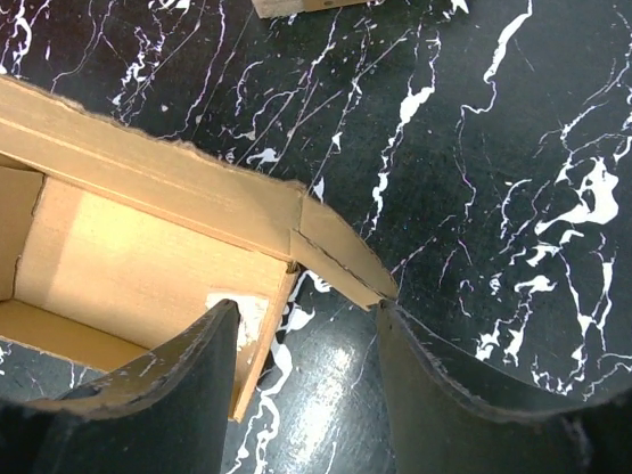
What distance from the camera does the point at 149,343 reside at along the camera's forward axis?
29.4cm

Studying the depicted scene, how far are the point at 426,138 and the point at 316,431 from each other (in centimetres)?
20.2

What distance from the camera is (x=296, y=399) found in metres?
0.289

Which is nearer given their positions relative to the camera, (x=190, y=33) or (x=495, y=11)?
(x=495, y=11)

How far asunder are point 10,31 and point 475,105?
1.112ft

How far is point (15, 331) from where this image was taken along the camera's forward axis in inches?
10.24

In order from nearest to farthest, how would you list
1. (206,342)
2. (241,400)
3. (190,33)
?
1. (206,342)
2. (241,400)
3. (190,33)

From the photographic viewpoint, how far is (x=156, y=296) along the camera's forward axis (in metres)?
0.292

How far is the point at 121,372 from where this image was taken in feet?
0.287

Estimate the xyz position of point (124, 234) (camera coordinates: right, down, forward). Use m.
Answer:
(-0.126, -0.002, 0.292)

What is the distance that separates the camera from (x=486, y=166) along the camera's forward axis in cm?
28.0

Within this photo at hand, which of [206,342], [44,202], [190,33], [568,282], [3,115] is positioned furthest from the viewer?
[190,33]

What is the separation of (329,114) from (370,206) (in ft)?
0.219

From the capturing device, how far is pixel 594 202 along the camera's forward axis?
0.886 ft

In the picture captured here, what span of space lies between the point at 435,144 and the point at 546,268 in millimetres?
102

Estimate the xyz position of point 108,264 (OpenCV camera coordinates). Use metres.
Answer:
(-0.137, 0.018, 0.292)

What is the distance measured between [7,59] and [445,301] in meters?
0.360

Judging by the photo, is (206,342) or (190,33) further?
(190,33)

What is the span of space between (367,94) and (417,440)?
9.65 inches

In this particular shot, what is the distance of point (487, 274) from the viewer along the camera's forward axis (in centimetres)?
27.6

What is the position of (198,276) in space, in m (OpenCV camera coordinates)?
(-0.077, 0.026, 0.291)

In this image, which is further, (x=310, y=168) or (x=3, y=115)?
(x=310, y=168)

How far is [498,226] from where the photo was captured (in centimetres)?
27.7
